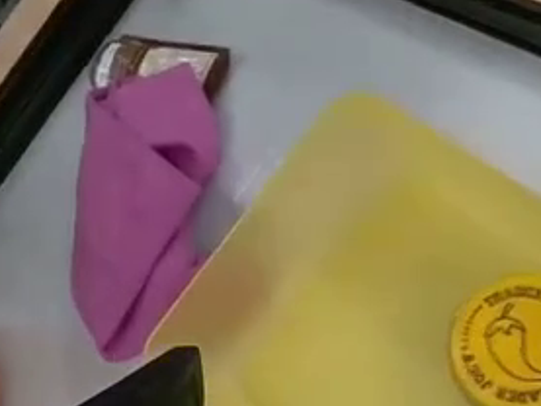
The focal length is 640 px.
Input: How far away from the viewer does point (321, 401) sit (cm)?
Output: 34.2 cm
Input: Tell me how much more distant point (204, 202) is than point (497, 81). (in cm)
Output: 9.4 cm
Input: How much farther into the scene does point (32, 369) lie than point (407, 92) (cm)?
Output: 9.5 cm
Input: Judging from the image, how far is point (40, 285) from point (204, 202) (cm)?
Output: 16.8 cm
Input: Point (40, 285) vs point (436, 239): is the first one nearer the camera? (Y/N)
Output: N
